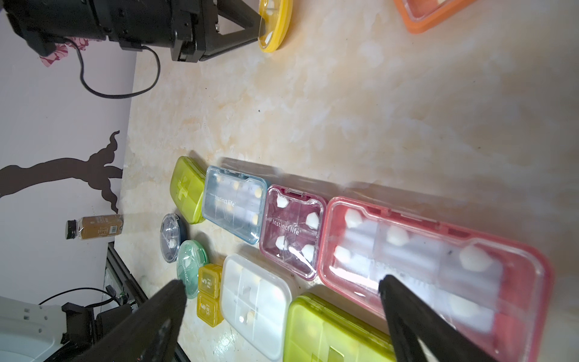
<question>To aim straight at the yellow round pillbox seen at 276,27, how far up or down in the gripper frame should the gripper travel?</question>
<answer>Estimate: 0.125 metres up.</answer>
<question>Range to the yellow round pillbox seen at 276,27?</question>
<answer>0.224 metres from the camera.</answer>
<question>Tell me the sideways distance I'd have to cover to line up with the yellow round pillbox seen at 276,27.</question>
<answer>It comes to 0.010 metres to the left.</answer>
